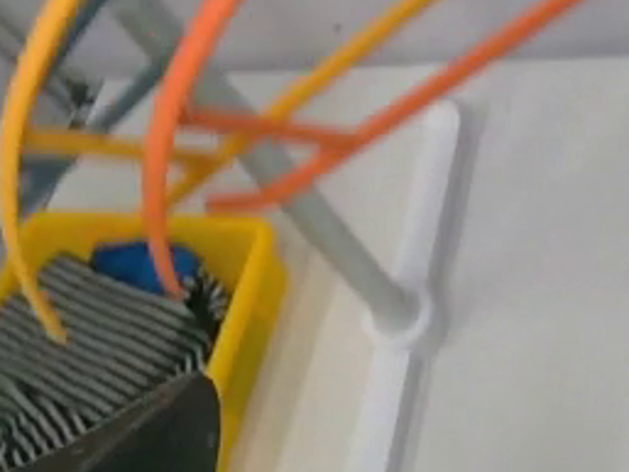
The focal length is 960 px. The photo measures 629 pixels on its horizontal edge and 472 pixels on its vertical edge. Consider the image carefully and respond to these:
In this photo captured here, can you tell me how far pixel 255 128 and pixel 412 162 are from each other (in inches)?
20.21

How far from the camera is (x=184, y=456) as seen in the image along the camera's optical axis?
13.3cm

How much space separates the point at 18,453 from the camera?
0.70 metres

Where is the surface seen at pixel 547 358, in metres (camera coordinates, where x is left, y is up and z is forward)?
(-0.157, -0.083, 0.633)

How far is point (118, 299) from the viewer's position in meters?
0.77

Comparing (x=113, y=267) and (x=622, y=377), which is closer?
(x=622, y=377)

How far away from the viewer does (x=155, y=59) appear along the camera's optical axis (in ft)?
1.49

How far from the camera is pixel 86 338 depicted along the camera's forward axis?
0.76 meters

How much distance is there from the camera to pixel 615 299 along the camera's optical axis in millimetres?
631

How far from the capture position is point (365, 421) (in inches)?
25.65

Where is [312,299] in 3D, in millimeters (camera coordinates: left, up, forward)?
(0, -49, 751)

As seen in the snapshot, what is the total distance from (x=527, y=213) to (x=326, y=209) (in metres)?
0.20

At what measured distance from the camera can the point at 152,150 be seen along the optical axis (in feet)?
0.86

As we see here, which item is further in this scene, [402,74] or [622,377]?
[402,74]

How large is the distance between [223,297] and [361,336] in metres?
0.11

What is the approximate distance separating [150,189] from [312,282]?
1.613ft

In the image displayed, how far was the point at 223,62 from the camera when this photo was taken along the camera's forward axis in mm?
927

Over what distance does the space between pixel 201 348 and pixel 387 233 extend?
0.16 metres

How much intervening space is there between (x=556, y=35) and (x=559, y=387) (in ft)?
0.95

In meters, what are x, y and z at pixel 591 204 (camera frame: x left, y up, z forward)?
(-0.201, 0.023, 0.677)
